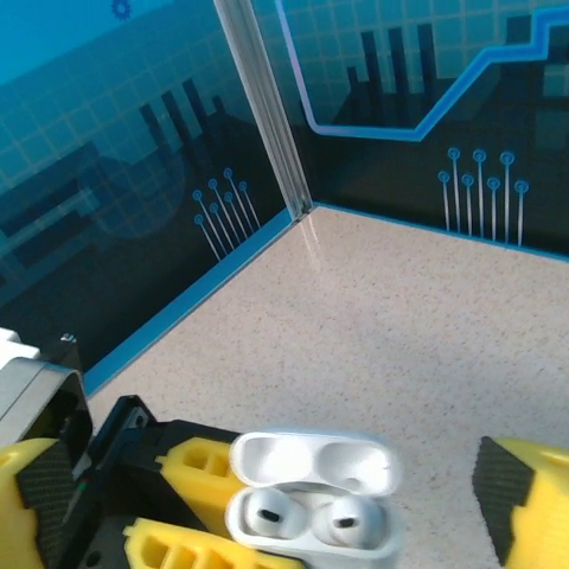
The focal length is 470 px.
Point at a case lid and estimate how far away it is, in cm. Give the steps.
Position in the image: (353, 462)
Endpoints: (230, 453), (401, 467)
Apparent span = √((401 − 230)² + (467 − 453)²) = 172 px
Real span ≈ 6.0 cm
Depth = focal length × real span / apparent span = 470 × 6.0 / 172 = 16.4 cm
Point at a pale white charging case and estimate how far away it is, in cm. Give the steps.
Position in the image: (317, 467)
Endpoints: (233, 496), (390, 503)
Apparent span = √((390 − 233)² + (503 − 496)²) = 157 px
Real span ≈ 5.5 cm
Depth = focal length × real span / apparent span = 470 × 5.5 / 157 = 16.5 cm
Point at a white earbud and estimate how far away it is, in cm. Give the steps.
Position in the image: (272, 515)
Endpoints: (243, 513), (306, 513)
Apparent span = 306 − 243 = 63 px
Real span ≈ 2.2 cm
Depth = focal length × real span / apparent span = 470 × 2.2 / 63 = 16.4 cm
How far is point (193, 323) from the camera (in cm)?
75.6
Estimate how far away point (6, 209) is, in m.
0.627
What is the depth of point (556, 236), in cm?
61.5
